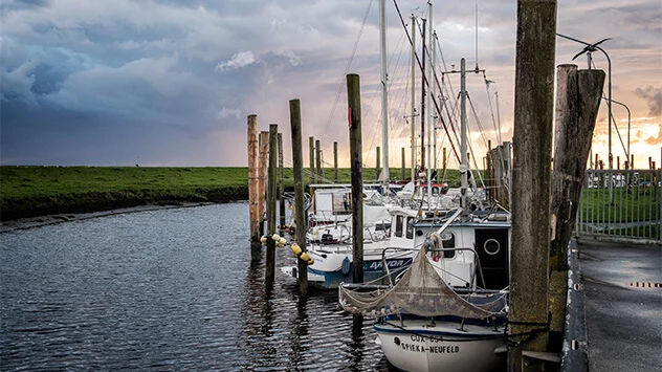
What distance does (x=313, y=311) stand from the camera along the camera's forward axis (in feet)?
71.3

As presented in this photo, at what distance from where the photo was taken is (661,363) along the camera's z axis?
8773 mm

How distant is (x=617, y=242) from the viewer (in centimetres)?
2175

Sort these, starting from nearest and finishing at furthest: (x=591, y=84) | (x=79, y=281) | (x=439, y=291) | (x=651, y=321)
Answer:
(x=651, y=321) → (x=439, y=291) → (x=591, y=84) → (x=79, y=281)

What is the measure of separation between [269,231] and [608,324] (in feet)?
64.9

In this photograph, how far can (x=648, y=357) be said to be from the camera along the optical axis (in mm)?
8977

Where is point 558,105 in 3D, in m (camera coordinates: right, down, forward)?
(5.67, -2.01, 17.45)

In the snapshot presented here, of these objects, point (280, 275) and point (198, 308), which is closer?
point (198, 308)

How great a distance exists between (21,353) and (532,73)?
1446 cm

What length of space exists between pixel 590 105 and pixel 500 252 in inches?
163

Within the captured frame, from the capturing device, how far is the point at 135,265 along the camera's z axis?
3353 cm

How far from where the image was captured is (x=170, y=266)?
33094 millimetres

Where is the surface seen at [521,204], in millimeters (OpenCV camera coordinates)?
(2463, 244, 9094)

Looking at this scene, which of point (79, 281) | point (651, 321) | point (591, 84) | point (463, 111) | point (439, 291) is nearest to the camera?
point (651, 321)

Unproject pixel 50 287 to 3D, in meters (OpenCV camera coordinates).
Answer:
(-10.82, 3.92, 27.11)

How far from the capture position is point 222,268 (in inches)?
1260

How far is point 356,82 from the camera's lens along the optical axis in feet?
64.0

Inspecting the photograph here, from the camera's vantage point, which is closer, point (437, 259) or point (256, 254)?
point (437, 259)

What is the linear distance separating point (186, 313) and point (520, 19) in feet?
52.6

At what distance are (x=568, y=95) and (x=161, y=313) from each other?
541 inches

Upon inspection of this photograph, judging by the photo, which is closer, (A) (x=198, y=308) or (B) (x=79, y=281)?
(A) (x=198, y=308)

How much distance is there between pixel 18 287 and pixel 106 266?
626 centimetres

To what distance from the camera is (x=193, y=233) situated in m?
49.6
